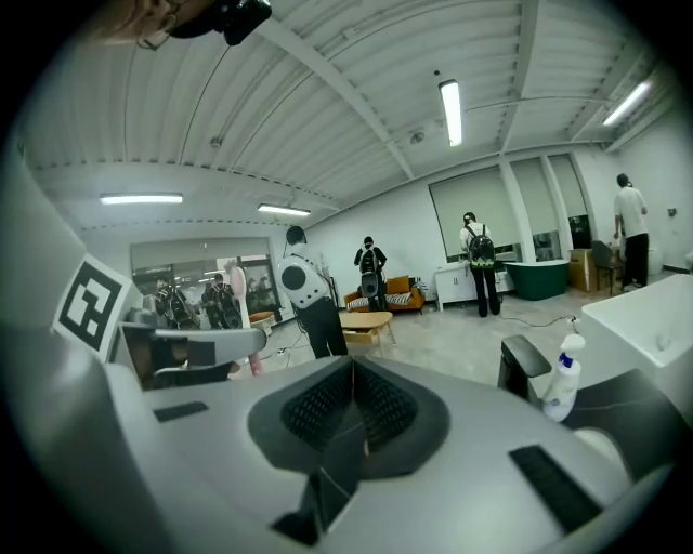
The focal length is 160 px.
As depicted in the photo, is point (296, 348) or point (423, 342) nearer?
point (423, 342)

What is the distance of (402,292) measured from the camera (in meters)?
3.437

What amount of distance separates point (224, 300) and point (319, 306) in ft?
8.645

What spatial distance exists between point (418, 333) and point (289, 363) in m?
1.954

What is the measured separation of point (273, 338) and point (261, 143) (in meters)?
3.622

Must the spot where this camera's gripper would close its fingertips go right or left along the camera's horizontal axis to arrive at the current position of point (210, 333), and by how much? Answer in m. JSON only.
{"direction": "left", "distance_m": 0.111}

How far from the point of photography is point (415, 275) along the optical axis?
3572 millimetres

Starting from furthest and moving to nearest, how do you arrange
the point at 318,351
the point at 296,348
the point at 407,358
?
the point at 296,348, the point at 407,358, the point at 318,351

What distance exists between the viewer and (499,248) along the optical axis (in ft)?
8.672

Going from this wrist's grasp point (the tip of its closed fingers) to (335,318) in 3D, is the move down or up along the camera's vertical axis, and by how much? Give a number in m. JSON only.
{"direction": "down", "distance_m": 0.332}

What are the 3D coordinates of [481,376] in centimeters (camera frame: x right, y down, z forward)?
(115.2, 88.1, 108.5)

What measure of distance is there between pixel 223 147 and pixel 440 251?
4.080 m

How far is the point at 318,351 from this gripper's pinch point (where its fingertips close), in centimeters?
151.5

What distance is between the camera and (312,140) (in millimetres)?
1802

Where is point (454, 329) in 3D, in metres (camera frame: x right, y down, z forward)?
(1.469, 0.754, 2.046)

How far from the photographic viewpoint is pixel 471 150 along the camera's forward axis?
2.261m

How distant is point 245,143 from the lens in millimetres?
1478

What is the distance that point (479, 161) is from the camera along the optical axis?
244.7 centimetres

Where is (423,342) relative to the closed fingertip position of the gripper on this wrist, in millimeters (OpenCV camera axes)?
(964, 812, 1851)

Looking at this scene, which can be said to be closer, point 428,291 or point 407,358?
point 407,358

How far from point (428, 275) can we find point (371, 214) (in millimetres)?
1979

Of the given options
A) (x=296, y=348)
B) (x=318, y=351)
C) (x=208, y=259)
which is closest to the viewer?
(x=318, y=351)

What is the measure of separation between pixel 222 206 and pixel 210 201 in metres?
0.309

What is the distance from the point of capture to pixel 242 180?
207.0 centimetres

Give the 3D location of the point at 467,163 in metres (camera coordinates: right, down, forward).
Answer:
(2.428, -2.352, 2.588)

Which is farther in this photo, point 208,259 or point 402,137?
point 208,259

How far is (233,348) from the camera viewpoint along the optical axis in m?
0.122
